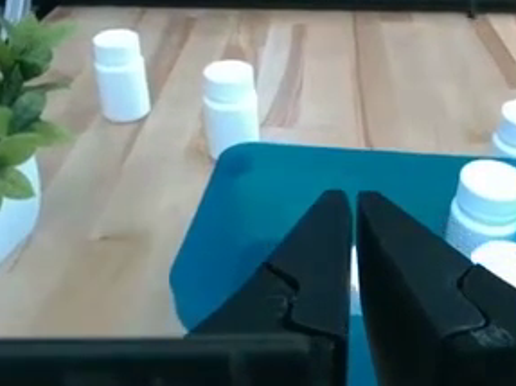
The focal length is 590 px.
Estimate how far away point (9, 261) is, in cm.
35.5
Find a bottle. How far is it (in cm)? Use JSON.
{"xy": [231, 92], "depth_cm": 41.5}
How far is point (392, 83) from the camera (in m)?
0.565
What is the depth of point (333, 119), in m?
0.503
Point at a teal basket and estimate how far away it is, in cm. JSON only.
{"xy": [270, 178], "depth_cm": 34.7}
